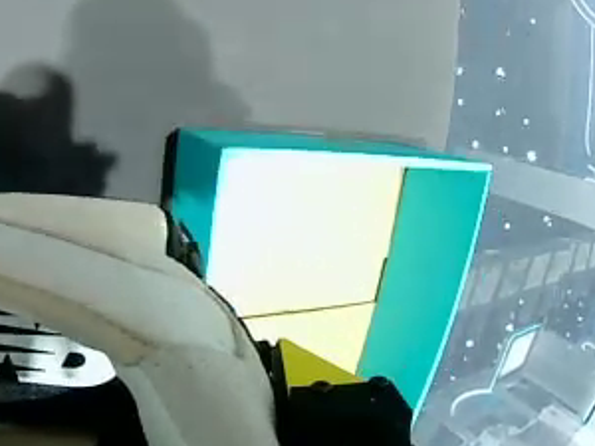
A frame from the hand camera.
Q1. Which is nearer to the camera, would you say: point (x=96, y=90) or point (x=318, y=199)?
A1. It's point (x=96, y=90).

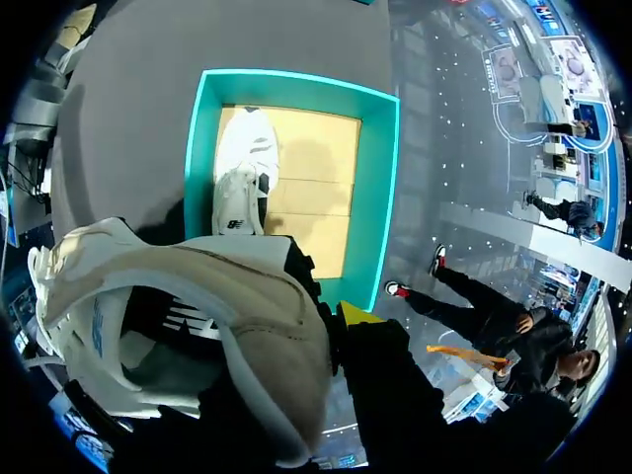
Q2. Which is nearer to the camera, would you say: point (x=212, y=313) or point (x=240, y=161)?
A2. It's point (x=212, y=313).

